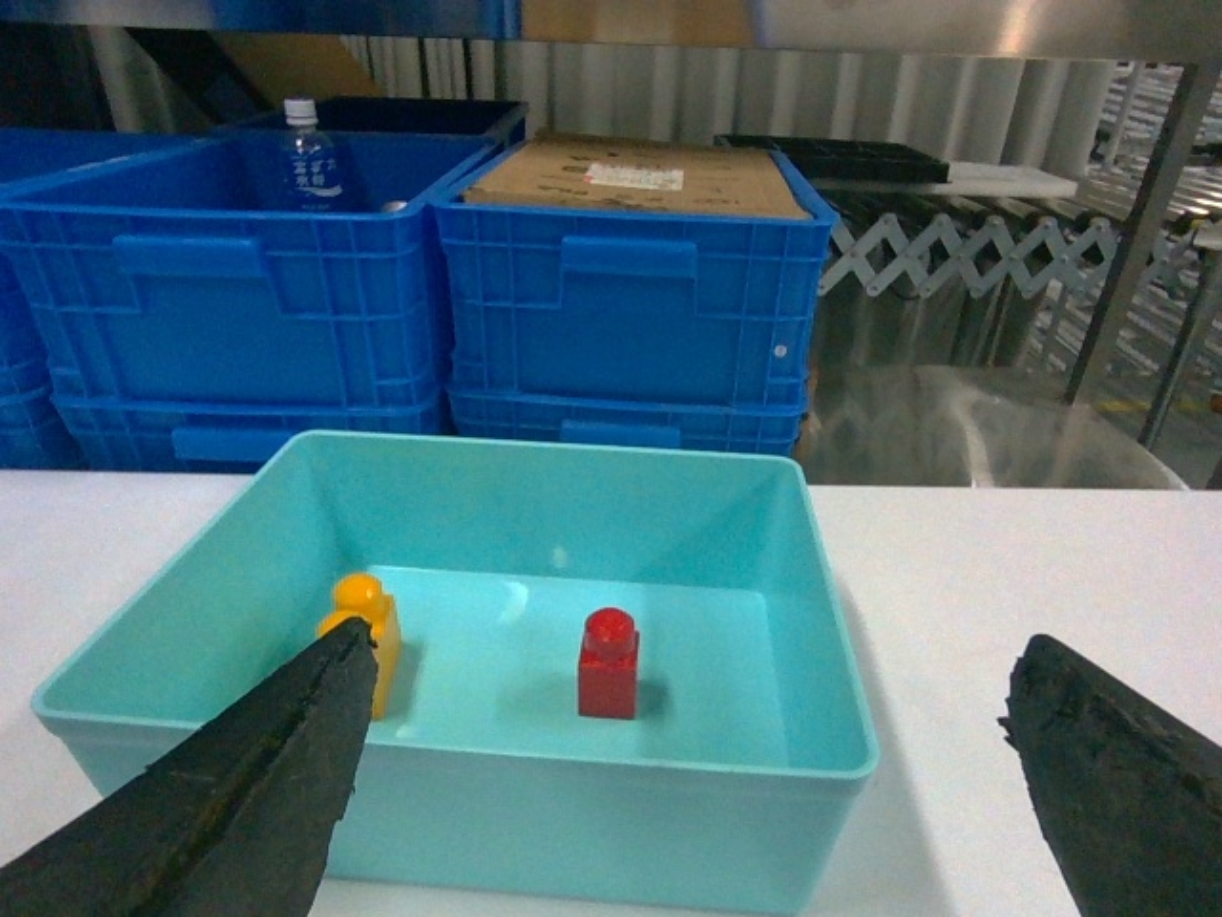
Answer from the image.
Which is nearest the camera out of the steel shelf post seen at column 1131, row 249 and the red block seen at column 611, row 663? red block
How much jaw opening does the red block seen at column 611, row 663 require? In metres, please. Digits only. 0.031
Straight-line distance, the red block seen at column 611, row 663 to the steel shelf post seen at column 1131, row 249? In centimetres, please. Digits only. 99.3
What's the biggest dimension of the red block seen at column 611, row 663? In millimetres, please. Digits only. 59
